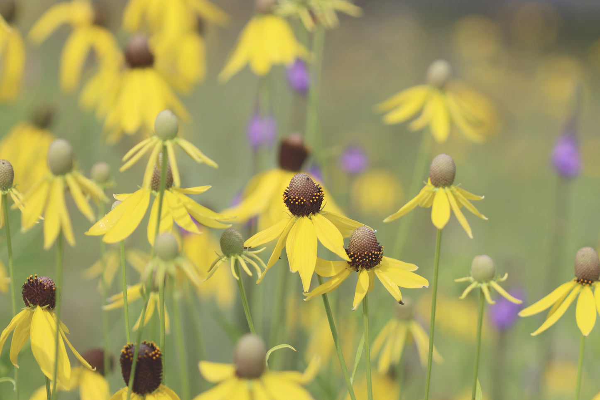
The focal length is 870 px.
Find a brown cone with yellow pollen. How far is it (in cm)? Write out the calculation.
Position in the image: (143, 367)
Edge pixels: (140, 344), (148, 393)
Span in the image = sqrt((148 - 140)^2 + (393 - 344)^2) = 50 px
Physical span: about 1.6 cm
Depth = focal length * physical span / span in the image = 870 * 1.6 / 50 = 27.8 cm
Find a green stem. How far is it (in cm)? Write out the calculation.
Position in the image: (413, 189)
Edge pixels: (396, 256), (428, 135)
Span in the image = sqrt((428 - 396)^2 + (256 - 135)^2) = 125 px
Physical span: about 6.1 cm
Depth = focal length * physical span / span in the image = 870 * 6.1 / 125 = 42.5 cm
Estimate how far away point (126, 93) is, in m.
0.435
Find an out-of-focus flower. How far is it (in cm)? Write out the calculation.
Position in the image: (435, 107)
Edge pixels: (377, 104), (488, 119)
Span in the image = sqrt((488 - 377)^2 + (119 - 104)^2) = 112 px
Physical span: about 5.6 cm
Depth = focal length * physical span / span in the image = 870 * 5.6 / 112 = 43.5 cm
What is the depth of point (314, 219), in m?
0.300
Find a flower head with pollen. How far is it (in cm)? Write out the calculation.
Position in the image: (169, 211)
Edge pixels: (85, 232), (229, 217)
Span in the image = sqrt((229 - 85)^2 + (232 - 217)^2) = 145 px
Physical span: about 4.8 cm
Depth = focal length * physical span / span in the image = 870 * 4.8 / 145 = 28.8 cm
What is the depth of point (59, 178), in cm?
26.8
